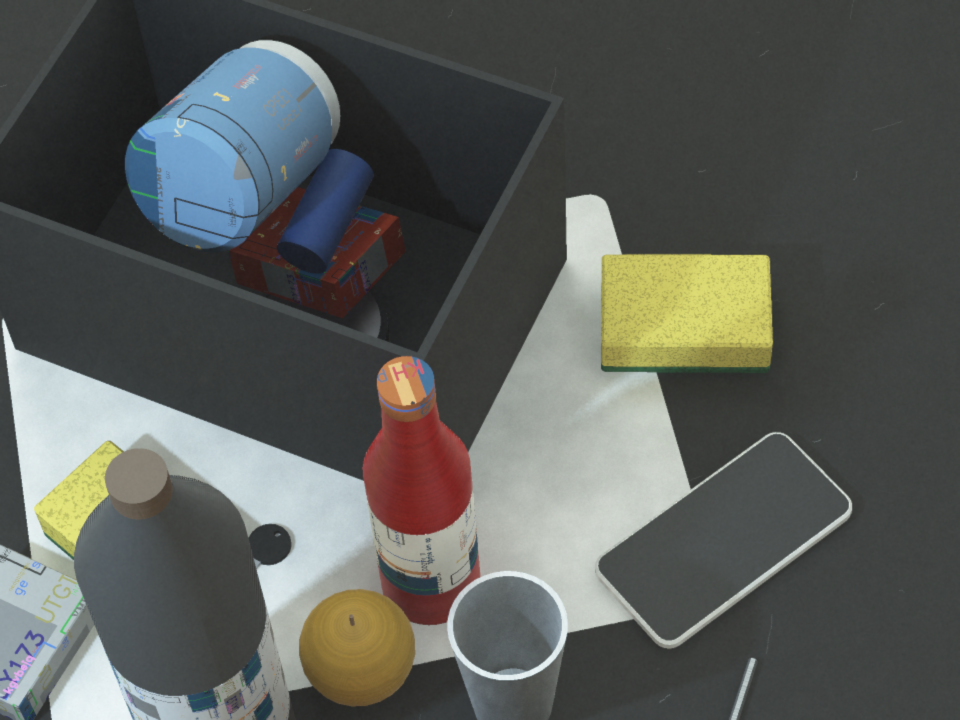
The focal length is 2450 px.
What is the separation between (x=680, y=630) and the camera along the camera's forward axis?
143.8 cm

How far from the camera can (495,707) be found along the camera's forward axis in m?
1.366

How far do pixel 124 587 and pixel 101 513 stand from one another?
3.8cm

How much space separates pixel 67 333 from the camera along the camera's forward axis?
1.517 metres

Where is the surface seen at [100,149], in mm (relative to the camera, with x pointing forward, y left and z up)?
(1577, 245, 136)

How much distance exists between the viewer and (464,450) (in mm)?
1351

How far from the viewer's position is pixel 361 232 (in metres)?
1.522

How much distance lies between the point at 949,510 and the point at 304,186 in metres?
0.474

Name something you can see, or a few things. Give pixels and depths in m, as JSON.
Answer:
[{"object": "jar", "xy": [233, 145], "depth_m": 1.405}, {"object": "cup", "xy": [509, 643], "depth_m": 1.412}]

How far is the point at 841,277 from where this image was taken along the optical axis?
1.574 m

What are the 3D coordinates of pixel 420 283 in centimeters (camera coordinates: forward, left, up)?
(158.1, 3.8, 4.9)

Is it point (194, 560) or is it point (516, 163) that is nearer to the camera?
point (194, 560)

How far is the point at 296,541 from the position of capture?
148.9 cm

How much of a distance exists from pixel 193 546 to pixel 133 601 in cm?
4.1

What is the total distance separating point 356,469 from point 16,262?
0.789 ft

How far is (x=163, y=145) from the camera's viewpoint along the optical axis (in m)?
1.417

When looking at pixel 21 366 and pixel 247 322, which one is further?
pixel 21 366

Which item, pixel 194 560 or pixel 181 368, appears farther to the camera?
pixel 181 368
